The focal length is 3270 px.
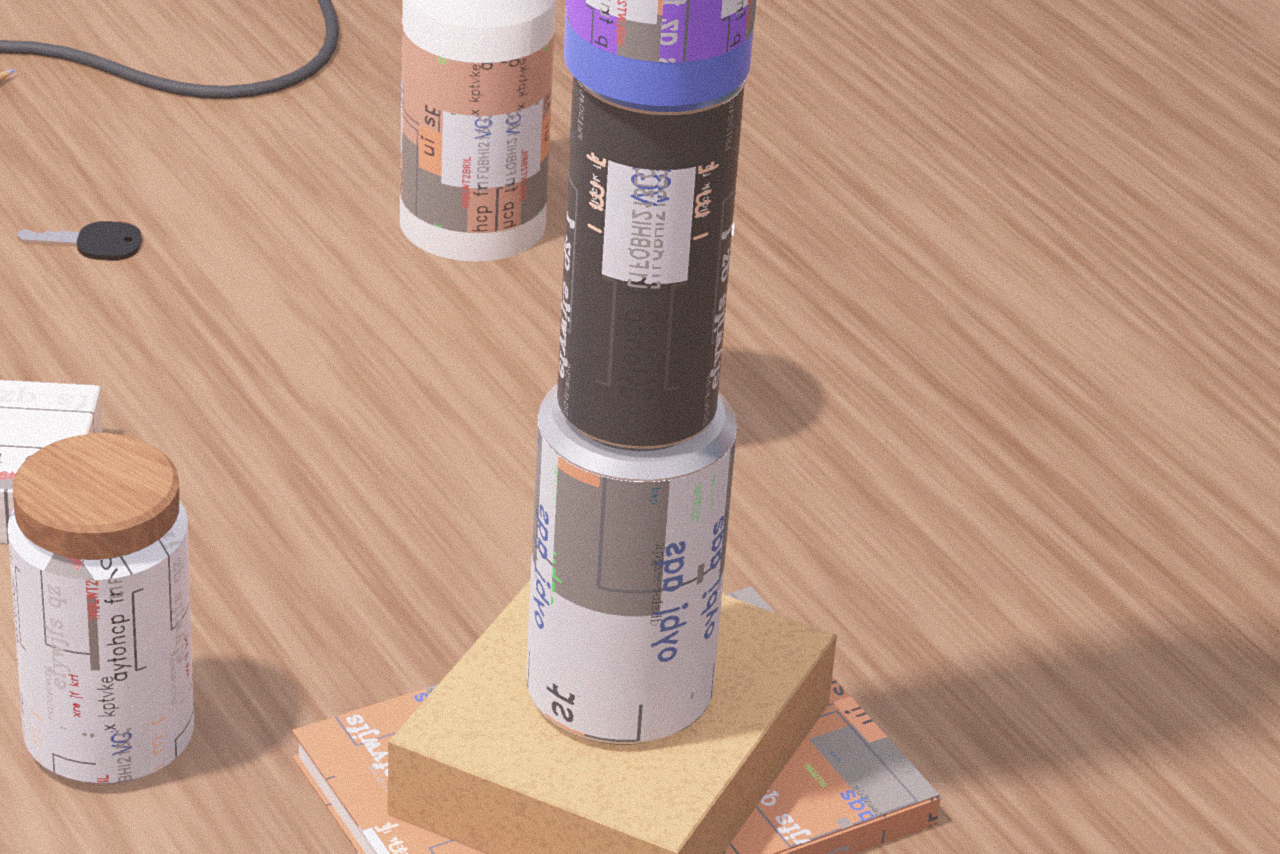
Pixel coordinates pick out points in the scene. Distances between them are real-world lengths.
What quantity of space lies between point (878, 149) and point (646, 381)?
1.781ft

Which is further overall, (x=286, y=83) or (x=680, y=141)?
(x=286, y=83)

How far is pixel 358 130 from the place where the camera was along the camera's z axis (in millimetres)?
1549

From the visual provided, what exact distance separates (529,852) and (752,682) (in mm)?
103

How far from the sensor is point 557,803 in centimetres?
110.6

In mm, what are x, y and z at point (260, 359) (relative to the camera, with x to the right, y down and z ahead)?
(-162, -29, 1392)

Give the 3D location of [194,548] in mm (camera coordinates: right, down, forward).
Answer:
(-175, 48, 1285)

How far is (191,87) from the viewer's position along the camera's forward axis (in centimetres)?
156.1

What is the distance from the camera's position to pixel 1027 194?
5.039 ft

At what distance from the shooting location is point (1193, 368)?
1.426 metres

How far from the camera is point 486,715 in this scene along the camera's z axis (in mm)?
1140

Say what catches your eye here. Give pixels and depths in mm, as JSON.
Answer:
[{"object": "can", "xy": [646, 266], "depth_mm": 1018}, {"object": "box", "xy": [597, 792], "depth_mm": 1112}]

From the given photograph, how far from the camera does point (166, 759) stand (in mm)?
1172

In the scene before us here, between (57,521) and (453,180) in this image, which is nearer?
(57,521)

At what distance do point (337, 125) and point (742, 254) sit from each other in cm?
21.3

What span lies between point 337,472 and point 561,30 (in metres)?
0.386

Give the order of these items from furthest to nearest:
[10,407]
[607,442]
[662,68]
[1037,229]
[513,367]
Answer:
[1037,229], [513,367], [10,407], [607,442], [662,68]

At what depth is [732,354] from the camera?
141.5 cm
